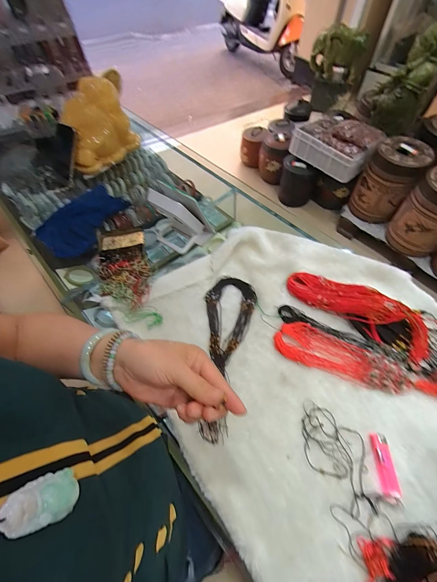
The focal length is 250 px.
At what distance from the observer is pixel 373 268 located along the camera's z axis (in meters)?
0.579

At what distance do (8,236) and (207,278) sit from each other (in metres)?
1.781

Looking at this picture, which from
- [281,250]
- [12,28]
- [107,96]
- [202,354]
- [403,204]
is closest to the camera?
[202,354]

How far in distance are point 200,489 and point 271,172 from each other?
6.793 ft

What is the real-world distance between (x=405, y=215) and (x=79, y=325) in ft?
5.627

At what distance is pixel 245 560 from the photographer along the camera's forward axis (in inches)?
13.72

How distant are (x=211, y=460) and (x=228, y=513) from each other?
7.0 centimetres

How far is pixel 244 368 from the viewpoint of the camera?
48.2cm

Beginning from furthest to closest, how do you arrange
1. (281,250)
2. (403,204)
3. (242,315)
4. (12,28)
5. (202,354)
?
(403,204) > (12,28) > (281,250) > (242,315) > (202,354)

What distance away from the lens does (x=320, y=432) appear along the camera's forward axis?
16.50 inches

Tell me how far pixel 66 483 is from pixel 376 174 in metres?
1.842

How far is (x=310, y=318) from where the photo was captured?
521mm

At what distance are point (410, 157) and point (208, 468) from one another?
67.01 inches

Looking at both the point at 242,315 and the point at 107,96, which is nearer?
the point at 242,315

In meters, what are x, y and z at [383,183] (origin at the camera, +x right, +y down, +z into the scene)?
(0.938, -0.610, 1.444)

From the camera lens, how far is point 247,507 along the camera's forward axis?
1.232 ft

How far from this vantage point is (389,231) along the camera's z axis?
154.5cm

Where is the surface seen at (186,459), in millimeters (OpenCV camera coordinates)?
(-53, 274, 414)

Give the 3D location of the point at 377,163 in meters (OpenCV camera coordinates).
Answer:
(0.911, -0.730, 1.456)

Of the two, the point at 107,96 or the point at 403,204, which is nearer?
the point at 107,96

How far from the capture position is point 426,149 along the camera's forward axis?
1.372 meters

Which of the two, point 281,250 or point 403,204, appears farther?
point 403,204

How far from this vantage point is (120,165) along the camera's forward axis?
0.911 meters
